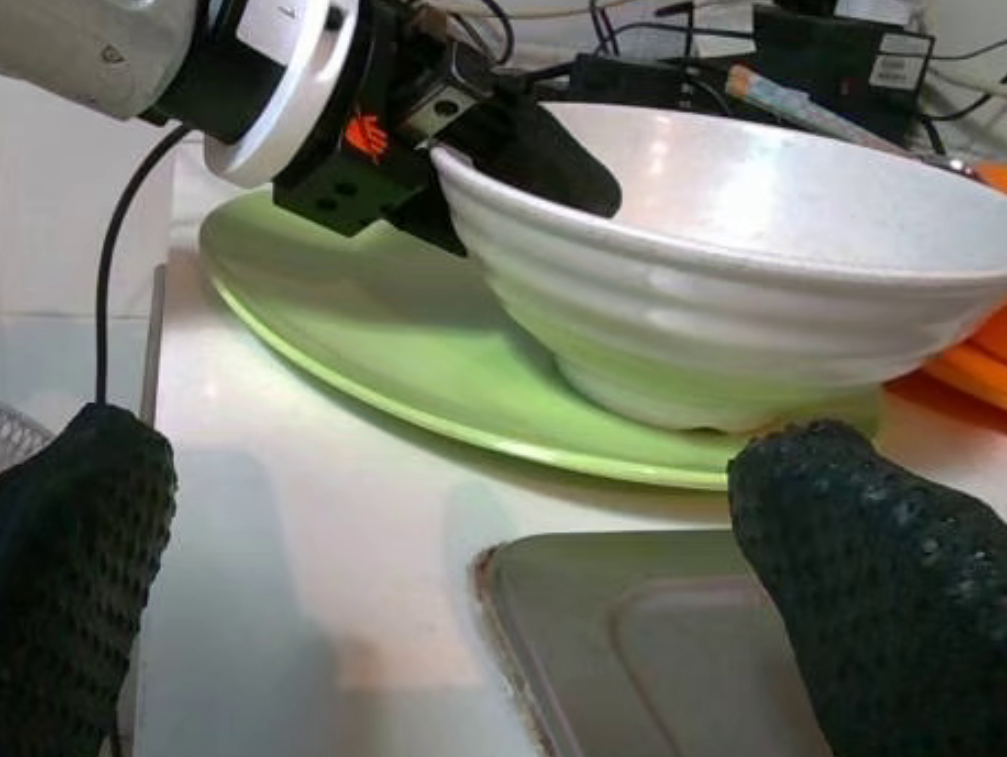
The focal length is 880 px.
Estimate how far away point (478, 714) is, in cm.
15.3
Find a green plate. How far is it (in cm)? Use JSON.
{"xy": [383, 315], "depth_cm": 28.6}
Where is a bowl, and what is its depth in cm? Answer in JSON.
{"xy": [775, 271], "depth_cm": 16.9}
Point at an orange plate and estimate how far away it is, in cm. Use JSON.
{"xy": [970, 370], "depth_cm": 30.0}
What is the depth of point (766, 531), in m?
0.093
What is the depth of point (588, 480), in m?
0.215
